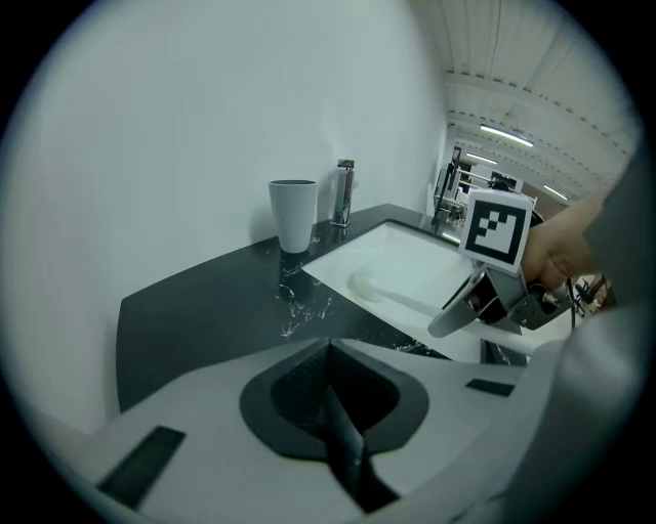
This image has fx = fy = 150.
Of the point at [275, 235] and the point at [450, 310], is the latter farther from the camera? Write 1 for yes and 0 for no. 0
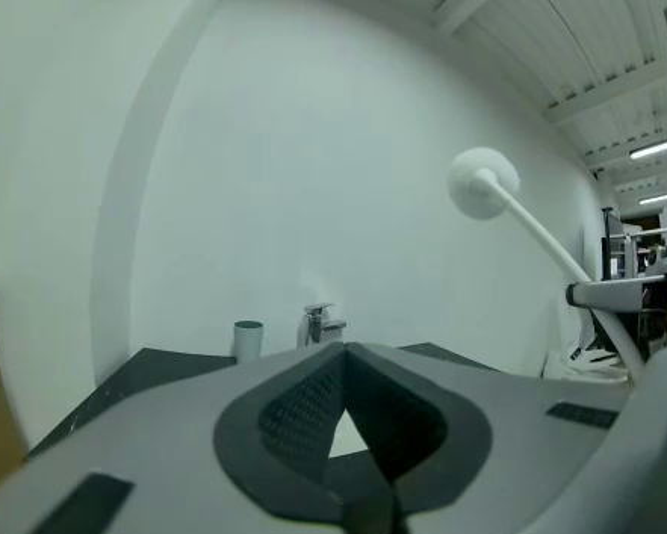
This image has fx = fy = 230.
Of the point at [525, 342] and the point at [182, 82], is the latter farther from the camera? Write 1 for yes and 0 for no. 0
